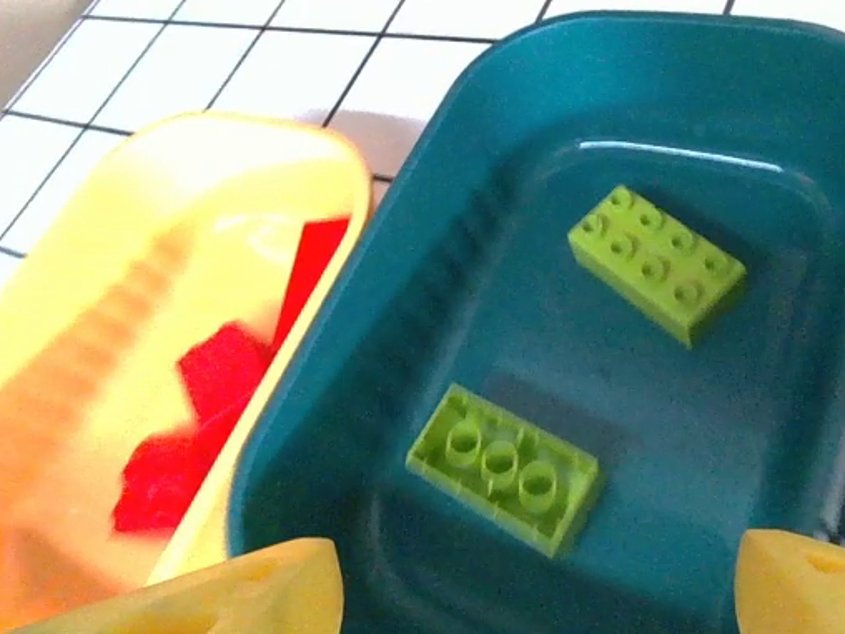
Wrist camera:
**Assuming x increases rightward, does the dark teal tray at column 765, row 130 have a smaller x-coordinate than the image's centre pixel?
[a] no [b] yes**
a

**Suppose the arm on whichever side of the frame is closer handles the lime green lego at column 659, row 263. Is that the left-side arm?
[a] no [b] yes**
a

